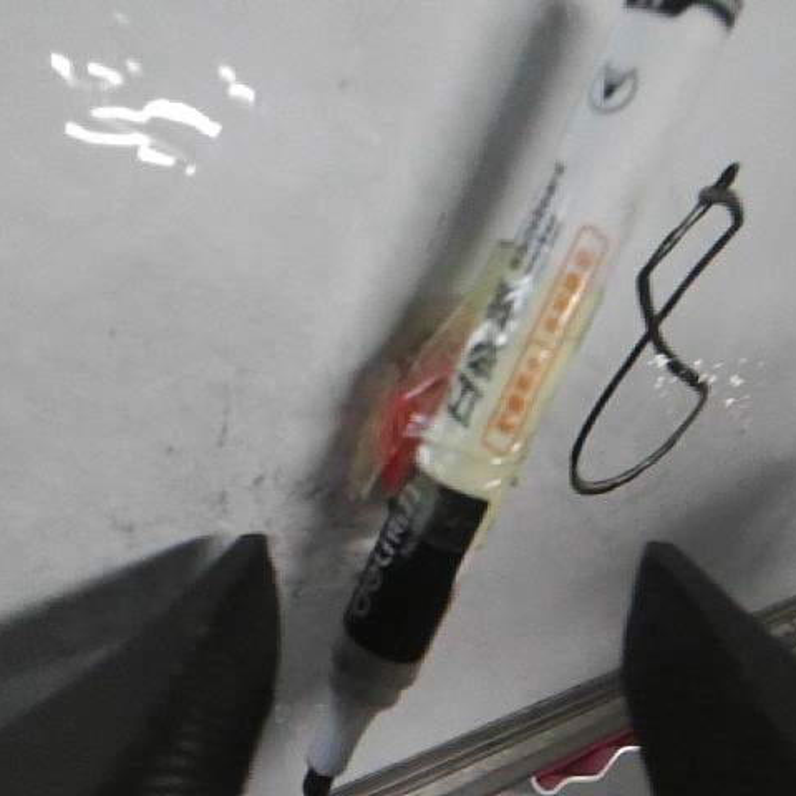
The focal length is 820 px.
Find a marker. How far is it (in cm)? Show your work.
Pixel: (665, 42)
Edge pixels: (457, 365), (545, 408)
Apparent size = √((545 - 457)² + (408 - 365)²) = 98 px
True size ≈ 1.4 cm
Distance from the camera = focal length · true size / apparent size = 820 · 1.4 / 98 = 11.7 cm
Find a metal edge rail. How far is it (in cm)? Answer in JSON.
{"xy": [488, 758], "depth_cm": 19.6}
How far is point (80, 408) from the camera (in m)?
0.107
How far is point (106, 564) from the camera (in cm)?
11.9
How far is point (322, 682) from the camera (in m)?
0.155
